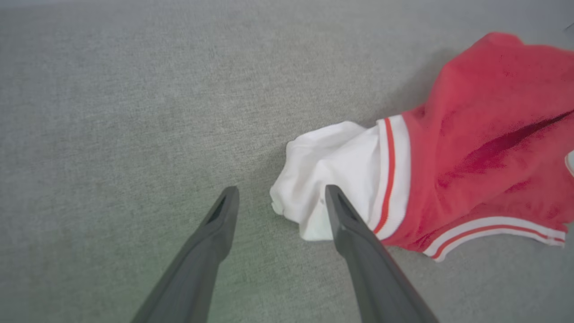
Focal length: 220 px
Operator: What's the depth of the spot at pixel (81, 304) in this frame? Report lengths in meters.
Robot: approximately 0.117 m
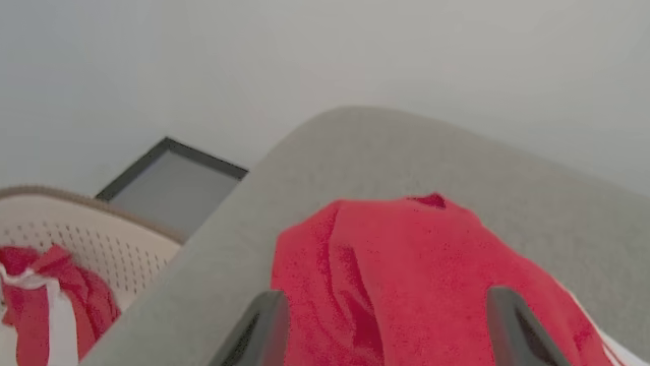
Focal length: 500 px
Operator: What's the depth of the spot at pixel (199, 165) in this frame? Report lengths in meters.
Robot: approximately 0.912 m
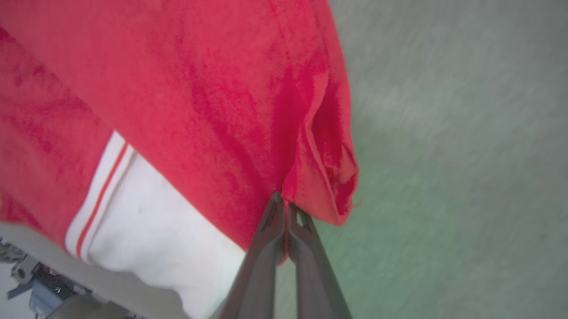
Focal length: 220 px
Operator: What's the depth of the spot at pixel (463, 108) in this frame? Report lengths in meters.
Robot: approximately 0.103 m
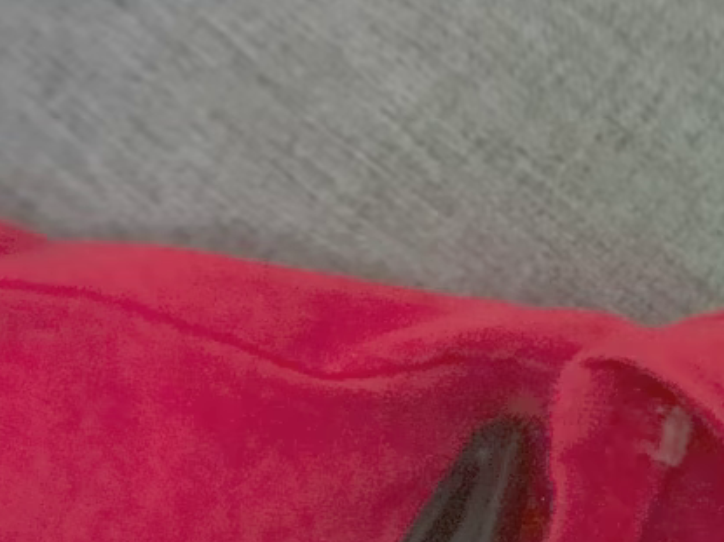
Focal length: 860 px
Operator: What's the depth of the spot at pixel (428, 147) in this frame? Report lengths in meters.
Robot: approximately 0.110 m
